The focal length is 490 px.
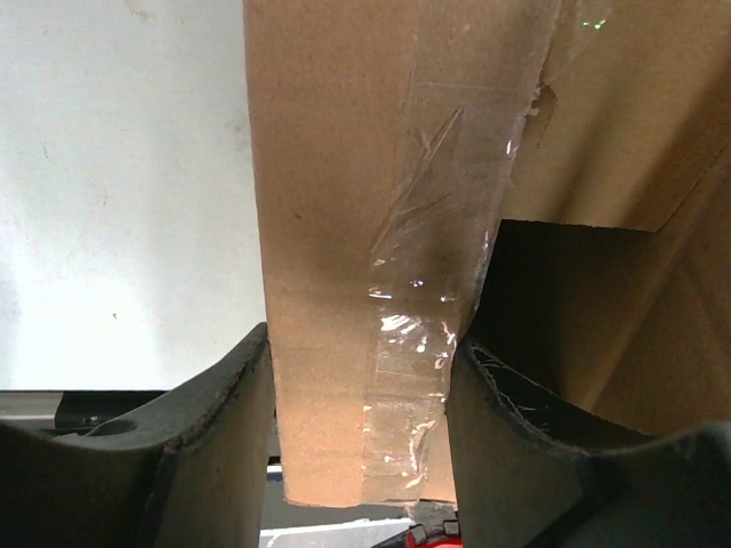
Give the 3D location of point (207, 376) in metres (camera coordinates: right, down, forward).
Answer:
(-0.032, 0.021, 0.101)

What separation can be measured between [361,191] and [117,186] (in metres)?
0.180

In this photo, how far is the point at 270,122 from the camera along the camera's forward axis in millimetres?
89

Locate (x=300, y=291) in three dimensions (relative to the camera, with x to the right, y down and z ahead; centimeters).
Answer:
(-1.5, 0.4, 11.2)

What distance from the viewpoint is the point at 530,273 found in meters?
0.180

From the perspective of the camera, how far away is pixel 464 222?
10.2cm

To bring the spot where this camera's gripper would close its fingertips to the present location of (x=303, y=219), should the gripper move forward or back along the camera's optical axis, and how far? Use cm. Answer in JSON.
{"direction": "back", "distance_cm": 4.8}

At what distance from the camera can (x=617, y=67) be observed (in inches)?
3.67

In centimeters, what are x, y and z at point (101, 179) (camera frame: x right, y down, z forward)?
(-12.3, -4.4, 23.0)

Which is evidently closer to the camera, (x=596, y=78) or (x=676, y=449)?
(x=676, y=449)

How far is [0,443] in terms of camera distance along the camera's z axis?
0.120 ft

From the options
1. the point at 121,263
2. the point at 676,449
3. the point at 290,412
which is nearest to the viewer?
the point at 676,449

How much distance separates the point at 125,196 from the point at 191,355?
3.99 inches

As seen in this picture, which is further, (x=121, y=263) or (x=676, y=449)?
(x=121, y=263)

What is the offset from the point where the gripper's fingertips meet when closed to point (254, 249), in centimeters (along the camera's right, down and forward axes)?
(-6.0, -3.1, 11.7)

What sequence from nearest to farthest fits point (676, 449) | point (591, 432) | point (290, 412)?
point (676, 449), point (591, 432), point (290, 412)

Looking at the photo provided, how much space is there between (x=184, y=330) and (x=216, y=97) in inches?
5.15

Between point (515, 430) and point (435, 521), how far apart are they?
0.616 feet

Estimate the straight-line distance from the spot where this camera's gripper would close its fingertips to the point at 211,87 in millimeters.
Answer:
143

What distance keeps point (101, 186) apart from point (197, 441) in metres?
0.202

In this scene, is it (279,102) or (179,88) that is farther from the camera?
(179,88)

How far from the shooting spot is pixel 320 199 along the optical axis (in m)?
0.098

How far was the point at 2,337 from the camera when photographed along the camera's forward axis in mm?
256

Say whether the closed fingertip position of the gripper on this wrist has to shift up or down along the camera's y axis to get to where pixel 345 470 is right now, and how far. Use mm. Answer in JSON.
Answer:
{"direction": "down", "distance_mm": 44}

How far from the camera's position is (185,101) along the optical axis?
22.2 centimetres

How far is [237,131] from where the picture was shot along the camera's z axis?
233mm
